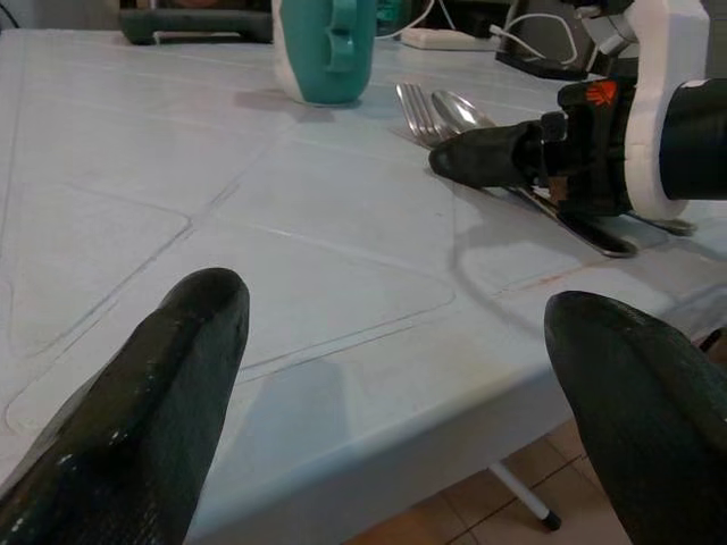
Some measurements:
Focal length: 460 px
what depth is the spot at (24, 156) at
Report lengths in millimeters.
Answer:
243 millimeters
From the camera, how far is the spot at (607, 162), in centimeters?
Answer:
19.7 centimeters
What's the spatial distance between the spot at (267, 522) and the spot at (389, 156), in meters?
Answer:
0.224 meters
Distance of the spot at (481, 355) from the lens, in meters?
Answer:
0.143 meters
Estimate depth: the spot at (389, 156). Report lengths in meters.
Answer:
0.283 meters
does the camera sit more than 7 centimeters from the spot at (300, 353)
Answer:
Yes
